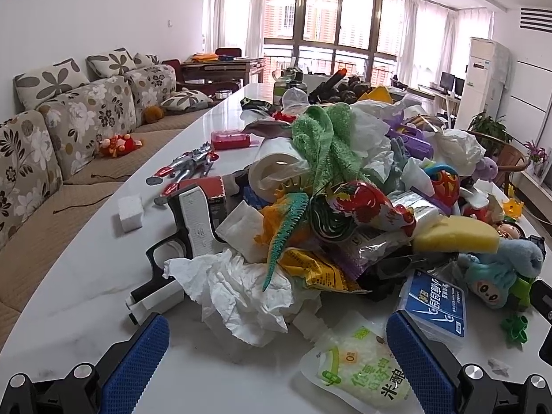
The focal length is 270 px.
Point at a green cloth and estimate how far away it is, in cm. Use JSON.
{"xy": [322, 130], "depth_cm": 26.3}
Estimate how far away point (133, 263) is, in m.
0.258
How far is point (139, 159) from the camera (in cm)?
127.2
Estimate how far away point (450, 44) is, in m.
2.937
